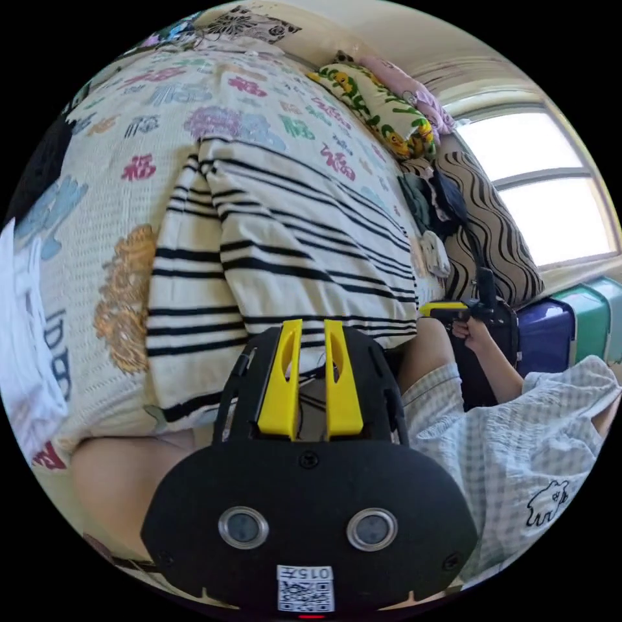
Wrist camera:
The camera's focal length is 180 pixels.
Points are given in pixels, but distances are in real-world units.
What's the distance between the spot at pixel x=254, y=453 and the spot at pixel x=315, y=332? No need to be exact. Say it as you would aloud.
One hundred eighty-nine millimetres.
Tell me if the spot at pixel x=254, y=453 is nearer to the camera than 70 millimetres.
Yes.
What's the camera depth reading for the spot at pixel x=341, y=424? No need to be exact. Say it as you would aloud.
Sixty-two millimetres.
